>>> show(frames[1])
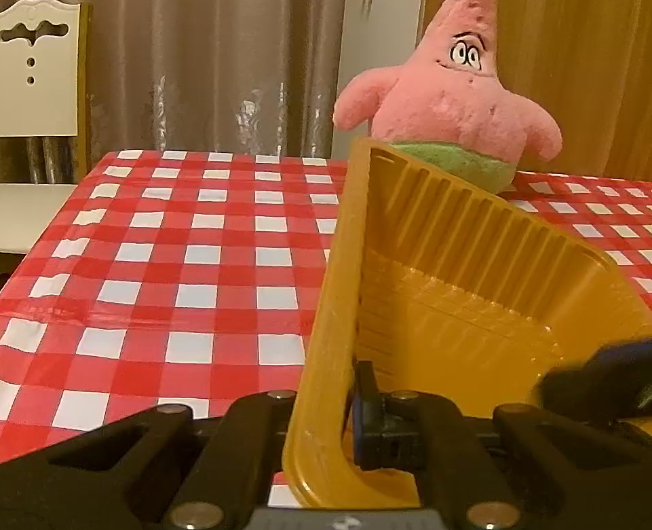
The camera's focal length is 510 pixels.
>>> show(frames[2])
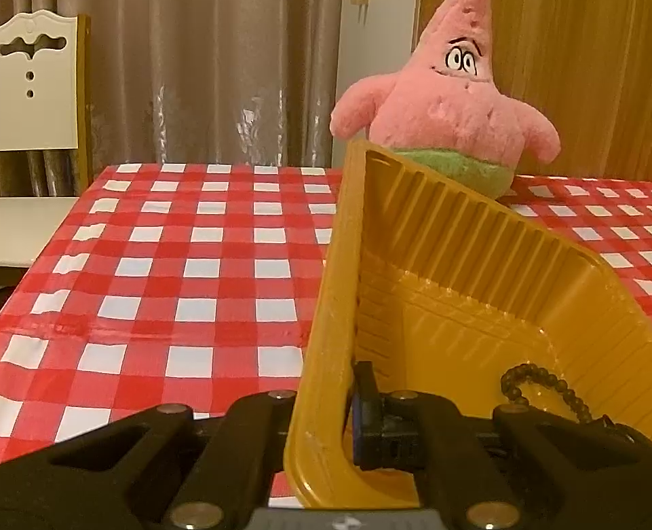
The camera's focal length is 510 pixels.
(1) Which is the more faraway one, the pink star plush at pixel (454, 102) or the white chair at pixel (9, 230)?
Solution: white chair
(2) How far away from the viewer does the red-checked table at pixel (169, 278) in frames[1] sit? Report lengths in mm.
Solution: 347
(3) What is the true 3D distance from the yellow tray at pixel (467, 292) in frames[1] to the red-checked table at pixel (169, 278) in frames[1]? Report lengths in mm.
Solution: 209
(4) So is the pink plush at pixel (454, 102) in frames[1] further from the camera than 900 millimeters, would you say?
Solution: no
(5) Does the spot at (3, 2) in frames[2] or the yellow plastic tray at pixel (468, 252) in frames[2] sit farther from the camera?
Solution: spot at (3, 2) in frames[2]
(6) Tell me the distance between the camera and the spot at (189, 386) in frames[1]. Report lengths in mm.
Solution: 262
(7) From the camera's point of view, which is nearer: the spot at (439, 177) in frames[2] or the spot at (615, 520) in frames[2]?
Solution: spot at (615, 520) in frames[2]
